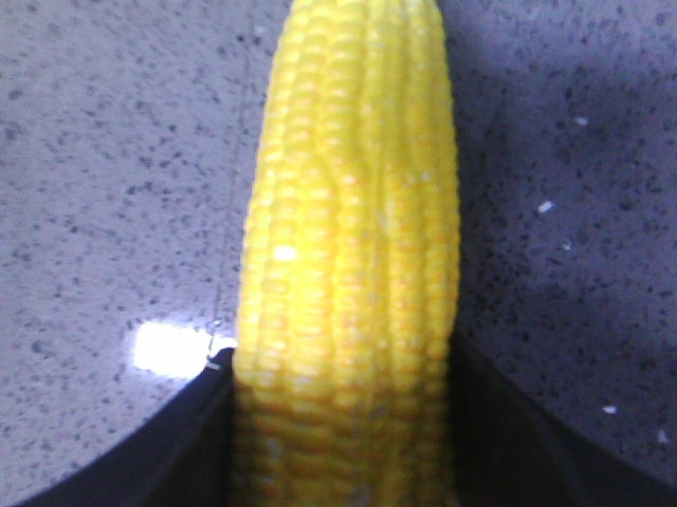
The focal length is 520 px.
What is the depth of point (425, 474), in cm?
6.7
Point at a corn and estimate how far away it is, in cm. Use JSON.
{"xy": [346, 312], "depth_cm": 9.2}
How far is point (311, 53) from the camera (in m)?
0.106
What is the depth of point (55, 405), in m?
0.162
